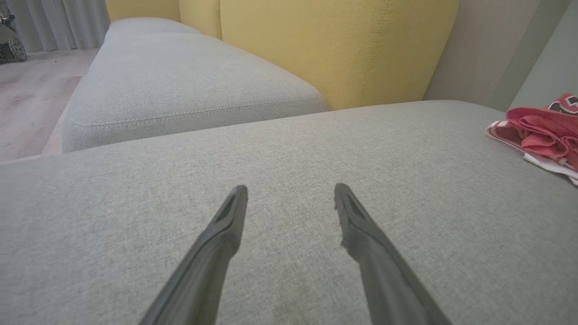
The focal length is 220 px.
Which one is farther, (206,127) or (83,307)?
(206,127)

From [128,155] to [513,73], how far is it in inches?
35.09

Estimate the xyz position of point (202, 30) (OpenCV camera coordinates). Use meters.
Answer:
(-0.612, -1.001, 1.526)

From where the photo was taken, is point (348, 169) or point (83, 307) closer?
point (83, 307)

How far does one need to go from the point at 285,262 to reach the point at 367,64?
53.9 cm

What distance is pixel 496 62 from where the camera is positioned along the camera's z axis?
0.54m

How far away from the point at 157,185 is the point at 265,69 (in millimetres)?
529

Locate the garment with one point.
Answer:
(537,128)

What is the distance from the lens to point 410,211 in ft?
0.54

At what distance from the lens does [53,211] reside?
0.14 metres

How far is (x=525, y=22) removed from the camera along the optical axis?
47.4cm

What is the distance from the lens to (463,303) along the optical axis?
114 mm

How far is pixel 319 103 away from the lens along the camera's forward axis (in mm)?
571

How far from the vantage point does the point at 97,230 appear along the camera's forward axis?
13.4cm

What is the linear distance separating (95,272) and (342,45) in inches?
24.32

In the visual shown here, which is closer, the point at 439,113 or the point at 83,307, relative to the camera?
the point at 83,307

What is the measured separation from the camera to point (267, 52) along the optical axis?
0.85 metres

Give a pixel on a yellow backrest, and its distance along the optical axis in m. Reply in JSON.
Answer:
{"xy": [334, 45], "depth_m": 0.566}

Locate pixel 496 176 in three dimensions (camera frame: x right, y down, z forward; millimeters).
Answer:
(209, 4, 215)
